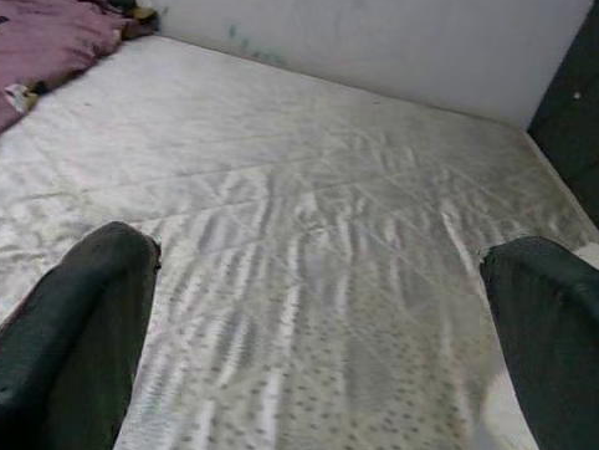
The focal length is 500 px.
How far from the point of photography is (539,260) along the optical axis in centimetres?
8.7

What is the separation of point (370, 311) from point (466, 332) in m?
0.132

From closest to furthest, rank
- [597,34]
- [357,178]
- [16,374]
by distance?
[16,374] → [357,178] → [597,34]

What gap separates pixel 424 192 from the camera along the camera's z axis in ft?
3.194

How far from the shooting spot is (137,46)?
1.229m

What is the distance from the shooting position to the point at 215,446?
1.499 feet

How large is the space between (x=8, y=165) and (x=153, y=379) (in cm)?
43.4

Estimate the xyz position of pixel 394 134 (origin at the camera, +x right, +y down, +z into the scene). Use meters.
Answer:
(0.214, -0.203, 1.163)

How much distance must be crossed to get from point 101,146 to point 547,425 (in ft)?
2.783

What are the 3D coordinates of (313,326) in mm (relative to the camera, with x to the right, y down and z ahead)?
(17, 123, 614)

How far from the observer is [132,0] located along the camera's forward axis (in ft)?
4.004

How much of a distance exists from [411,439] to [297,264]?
27.4 centimetres

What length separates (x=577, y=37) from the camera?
124.3 cm

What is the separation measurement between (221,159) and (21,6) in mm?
680

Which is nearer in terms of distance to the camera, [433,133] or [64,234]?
[64,234]

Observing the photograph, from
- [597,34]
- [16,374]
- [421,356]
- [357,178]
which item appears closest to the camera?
[16,374]

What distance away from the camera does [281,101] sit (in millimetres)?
1168

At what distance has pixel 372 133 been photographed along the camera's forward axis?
1.135m

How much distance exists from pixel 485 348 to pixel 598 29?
2.918ft

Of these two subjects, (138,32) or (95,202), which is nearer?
(95,202)

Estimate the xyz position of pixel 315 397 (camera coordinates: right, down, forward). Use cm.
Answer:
(1.6, 18.0, 53.0)

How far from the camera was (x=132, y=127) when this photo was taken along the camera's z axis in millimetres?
905
